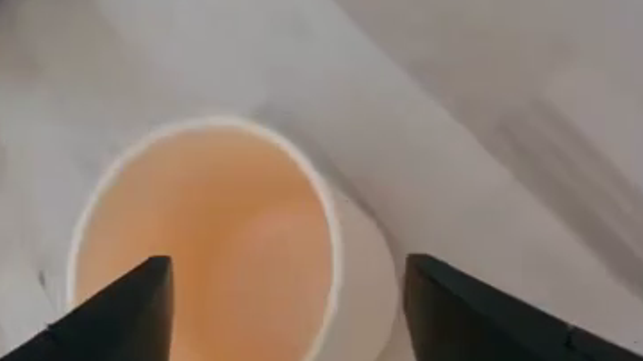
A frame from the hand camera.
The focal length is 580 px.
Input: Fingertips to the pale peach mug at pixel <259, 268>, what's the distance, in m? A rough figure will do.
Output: I estimate 0.12 m.
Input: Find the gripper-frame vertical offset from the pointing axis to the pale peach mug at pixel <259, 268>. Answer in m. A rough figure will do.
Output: It's 0.05 m down.
